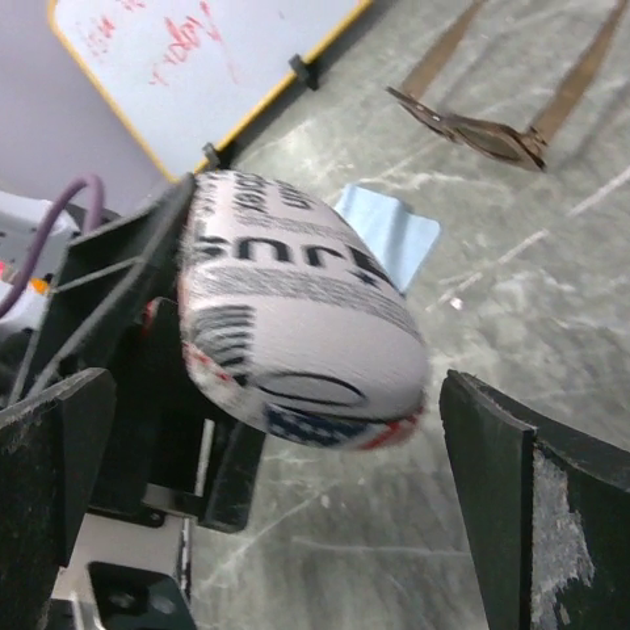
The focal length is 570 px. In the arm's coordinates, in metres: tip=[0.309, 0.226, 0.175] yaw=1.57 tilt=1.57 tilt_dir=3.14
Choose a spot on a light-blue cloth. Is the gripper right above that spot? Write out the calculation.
Light-blue cloth: pixel (398, 235)
Spot straight below the gripper: (560, 535)
Offset right in the picture ≈ -0.050 m
Offset up in the picture ≈ 0.220 m
Picture right, in the arm's axes = (cos(yaw), sin(yaw)) = (cos(1.57), sin(1.57)) = (0.001, 1.000)
Picture up, in the arm's axes = (-sin(yaw), cos(yaw)) = (-1.000, 0.001)
Move = offset right × picture right + offset up × picture up = -0.050 × (0.001, 1.000) + 0.220 × (-1.000, 0.001) = (-0.220, -0.050) m
Target = tip + move = (0.309, 0.226) + (-0.220, -0.050) = (0.089, 0.176) m
Length of the move = √((-0.220)² + (-0.050)²) = 0.226 m
Lined up (within 0.02 m)? 0.226 ≥ 0.02, so no
